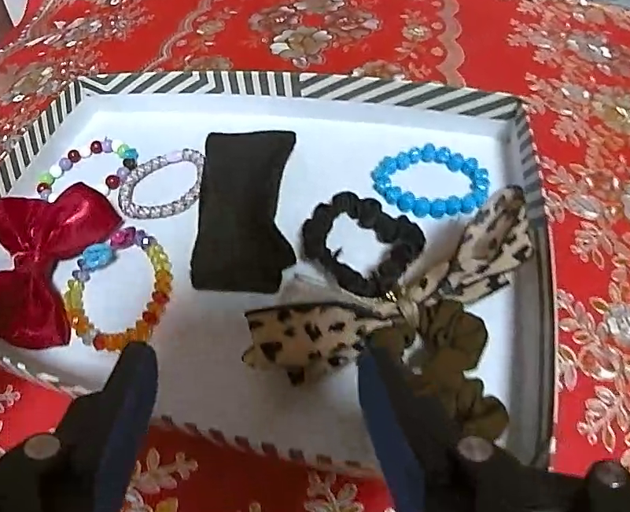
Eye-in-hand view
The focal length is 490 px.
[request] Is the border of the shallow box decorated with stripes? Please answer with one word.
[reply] Yes
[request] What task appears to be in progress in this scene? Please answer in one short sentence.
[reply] The gripper appears to be picking up or arranging accessories in a shallow box.
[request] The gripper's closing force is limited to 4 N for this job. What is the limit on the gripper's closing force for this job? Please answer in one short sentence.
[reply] The closing force is limited to 4 N.
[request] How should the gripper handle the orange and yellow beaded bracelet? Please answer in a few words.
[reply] Grip gently and avoid stretching it.
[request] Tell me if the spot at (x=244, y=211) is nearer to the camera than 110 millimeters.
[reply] No
